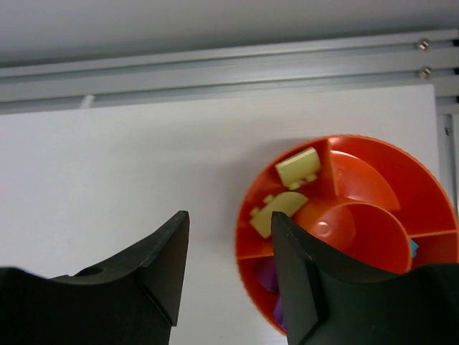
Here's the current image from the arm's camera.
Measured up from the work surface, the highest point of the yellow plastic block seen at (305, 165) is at 7.8 centimeters.
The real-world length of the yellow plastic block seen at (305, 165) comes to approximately 3.2 centimeters.
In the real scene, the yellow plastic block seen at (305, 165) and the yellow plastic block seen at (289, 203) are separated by 3.2 centimeters, point to point.
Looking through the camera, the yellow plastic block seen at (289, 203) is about 22.0 centimeters away.
